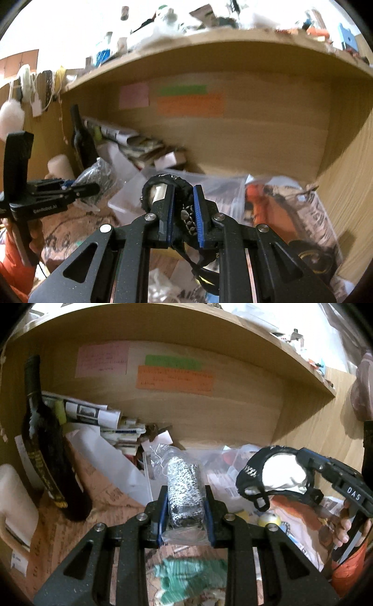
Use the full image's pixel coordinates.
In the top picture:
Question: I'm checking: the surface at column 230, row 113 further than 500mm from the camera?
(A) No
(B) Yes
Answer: A

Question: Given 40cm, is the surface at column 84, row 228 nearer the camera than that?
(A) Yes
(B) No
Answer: A

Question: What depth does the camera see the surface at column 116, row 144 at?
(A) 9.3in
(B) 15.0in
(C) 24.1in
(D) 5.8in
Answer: B

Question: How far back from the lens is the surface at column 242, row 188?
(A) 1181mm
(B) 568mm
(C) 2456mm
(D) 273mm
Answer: D

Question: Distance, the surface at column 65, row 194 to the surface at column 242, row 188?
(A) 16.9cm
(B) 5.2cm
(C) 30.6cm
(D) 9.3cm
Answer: C

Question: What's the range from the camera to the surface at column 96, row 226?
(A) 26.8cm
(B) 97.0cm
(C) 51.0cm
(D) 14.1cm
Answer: A

